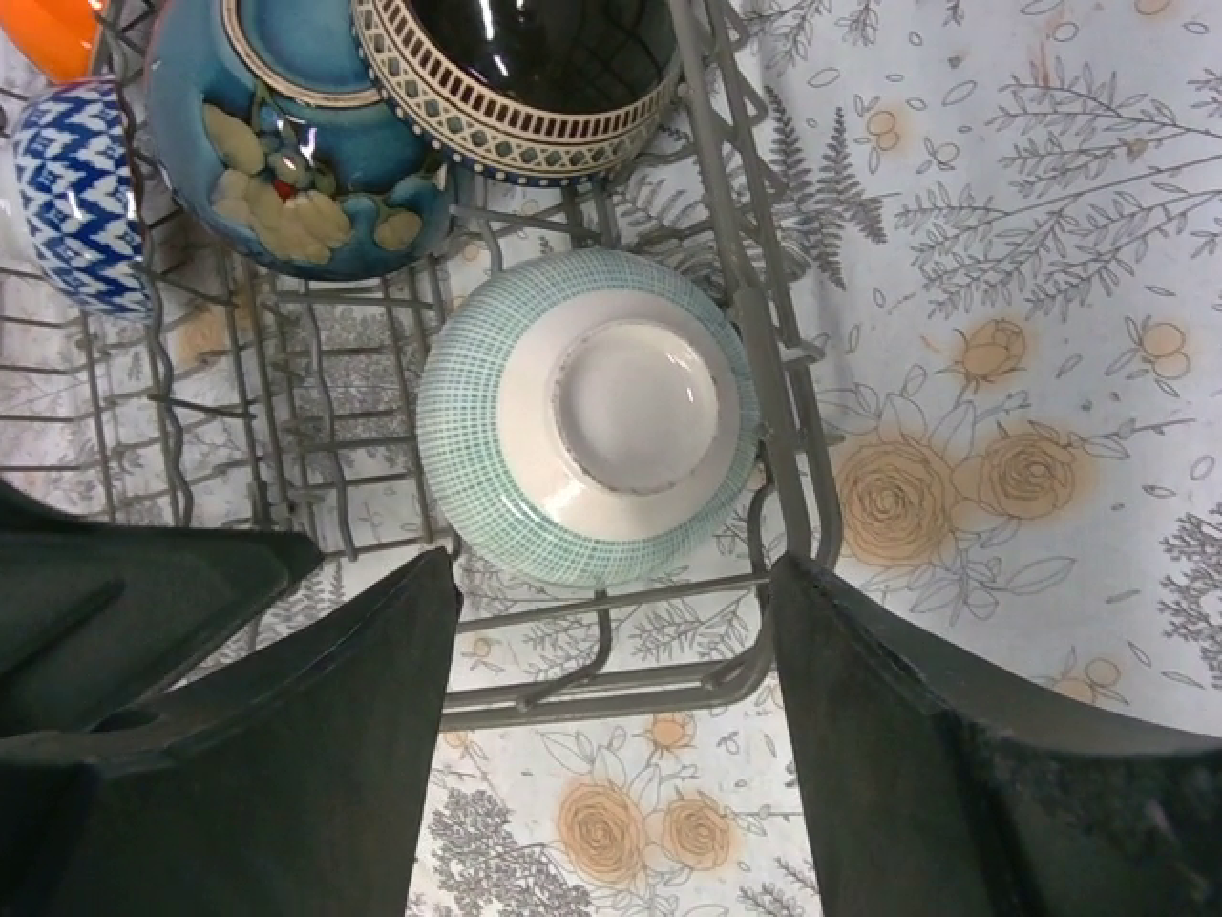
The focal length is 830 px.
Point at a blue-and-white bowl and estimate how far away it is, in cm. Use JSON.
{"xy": [587, 402], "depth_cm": 21.9}
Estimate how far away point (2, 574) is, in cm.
18.5
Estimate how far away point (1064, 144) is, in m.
0.24
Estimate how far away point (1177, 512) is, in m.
0.23
